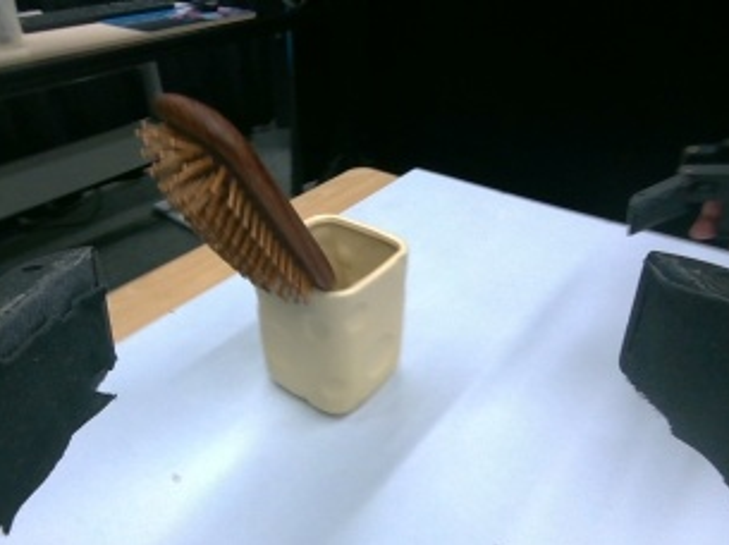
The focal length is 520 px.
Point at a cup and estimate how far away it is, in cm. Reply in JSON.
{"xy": [331, 335], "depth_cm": 31.4}
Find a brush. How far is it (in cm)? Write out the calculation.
Location: (211, 175)
Endpoints: (196, 232), (269, 174)
Size in pixels = sqrt((269 - 196)^2 + (232 - 174)^2) = 93 px
True size: about 4.5 cm
Depth = focal length * true size / size in pixels = 520 * 4.5 / 93 = 25.2 cm
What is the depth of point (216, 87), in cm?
224.9
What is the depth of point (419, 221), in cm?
58.8
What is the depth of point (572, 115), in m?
0.897
